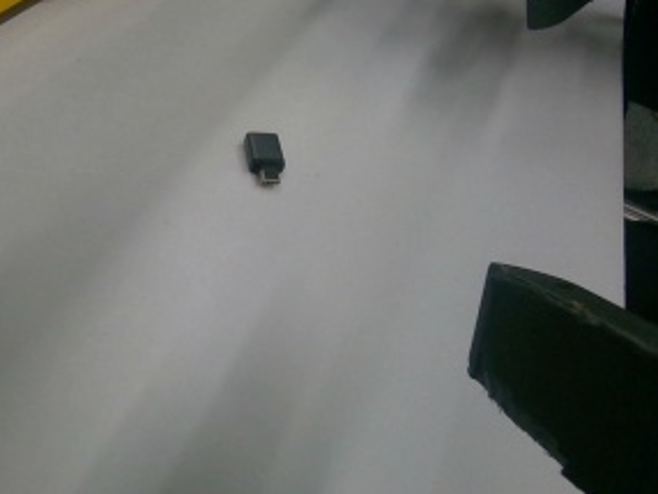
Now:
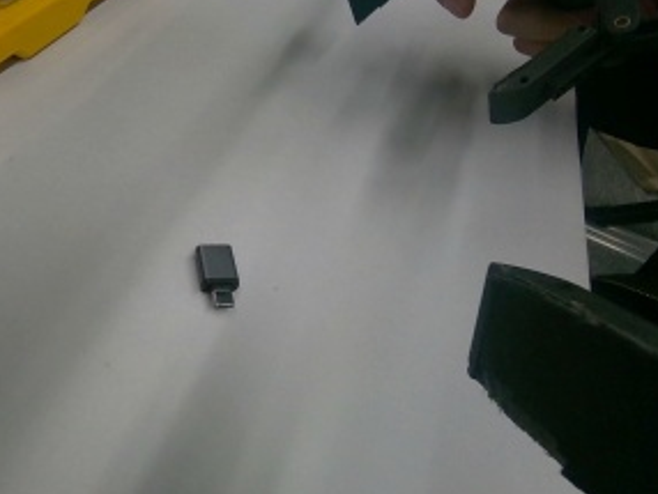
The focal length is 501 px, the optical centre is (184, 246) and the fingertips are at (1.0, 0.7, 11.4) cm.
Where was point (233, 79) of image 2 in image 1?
[282, 5]
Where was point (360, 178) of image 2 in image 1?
[401, 91]
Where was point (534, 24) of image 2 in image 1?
out of view
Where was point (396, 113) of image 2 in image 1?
[440, 39]
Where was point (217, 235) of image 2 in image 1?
[265, 128]
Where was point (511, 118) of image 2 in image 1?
[549, 21]
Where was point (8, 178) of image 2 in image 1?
[76, 75]
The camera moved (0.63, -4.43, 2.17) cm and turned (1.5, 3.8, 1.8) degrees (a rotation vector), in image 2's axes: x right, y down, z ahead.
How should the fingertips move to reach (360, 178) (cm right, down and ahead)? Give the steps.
Same point in image 1: (401, 91)
Lens distortion: small
With the camera's turn undone = (401, 91) rotated by (-1.5, -3.8, -1.8) degrees = (357, 103)
Disparity in y = 103 - 178 = -75 px
Pixels from centre = 103 - 246 = -143 px
Depth = (focal length * move down - pixels from centre * move ahead) / disparity = (501 * (-4.43) - (-143) * 2.17) / (-75) = (-2219.43 - (-310.31)) / (-75) = -1909.12 / (-75) = 25.5 cm
Right of the camera = (x - centre x) * depth / focal length = (360 - 184) * 25.5 / 501 = 9.0 cm
Down from the camera = (y - centre y) * depth / focal length = (178 - 246) * 25.5 / 501 = -3.5 cm
Offset = (right, down, depth) - fingertips = (9.0, -3.5, 25.5) - (1.0, 0.7, 11.4) = (8.0, -4.2, 14.1) cm
Between the fingers? no
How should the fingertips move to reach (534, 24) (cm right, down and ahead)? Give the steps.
Same point in image 1: out of view, so can't triangulate
Depth ~ 25.7 cm
Right of the camera ~ 18.2 cm
Down from the camera ~ -11.6 cm
Offset = (right, down, depth) - fingertips = (18.2, -11.6, 25.7) - (1.0, 0.7, 11.4) = (17.2, -12.3, 14.3) cm
Between the fingers? no
